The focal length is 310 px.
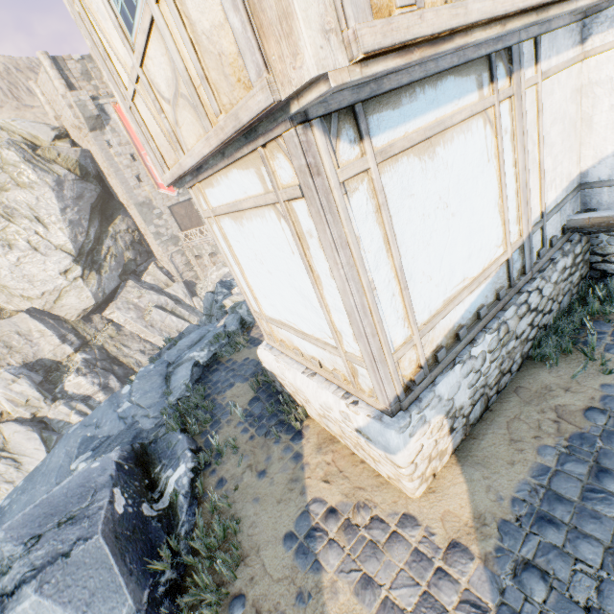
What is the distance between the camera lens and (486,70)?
3.14 metres

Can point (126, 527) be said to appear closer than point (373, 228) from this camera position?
No

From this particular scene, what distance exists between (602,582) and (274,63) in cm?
441

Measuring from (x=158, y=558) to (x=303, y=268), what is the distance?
3.82m

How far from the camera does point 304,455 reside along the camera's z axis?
4.51m

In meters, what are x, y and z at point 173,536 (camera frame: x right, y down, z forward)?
(-1.65, 2.84, 3.79)

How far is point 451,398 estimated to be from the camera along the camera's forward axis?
11.4 ft

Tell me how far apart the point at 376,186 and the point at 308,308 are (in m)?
1.54

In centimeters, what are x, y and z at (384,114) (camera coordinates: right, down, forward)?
(63, -157, 250)

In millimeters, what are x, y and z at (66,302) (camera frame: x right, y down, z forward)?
(-20488, -368, 26172)

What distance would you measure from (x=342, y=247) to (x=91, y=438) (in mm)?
6860

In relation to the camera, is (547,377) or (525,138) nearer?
(525,138)

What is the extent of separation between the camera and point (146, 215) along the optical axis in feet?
100.0

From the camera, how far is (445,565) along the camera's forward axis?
113 inches

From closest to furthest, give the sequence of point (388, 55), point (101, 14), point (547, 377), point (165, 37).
point (388, 55)
point (165, 37)
point (101, 14)
point (547, 377)

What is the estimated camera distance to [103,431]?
6.48m

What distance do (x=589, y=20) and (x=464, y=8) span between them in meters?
3.99

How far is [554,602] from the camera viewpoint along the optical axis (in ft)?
8.04

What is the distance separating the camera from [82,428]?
6977 mm

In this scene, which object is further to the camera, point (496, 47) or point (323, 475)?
point (323, 475)

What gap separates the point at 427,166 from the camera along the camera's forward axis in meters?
2.90

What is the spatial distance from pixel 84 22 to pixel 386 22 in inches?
161

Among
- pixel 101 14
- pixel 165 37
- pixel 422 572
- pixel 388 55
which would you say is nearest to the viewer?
pixel 388 55
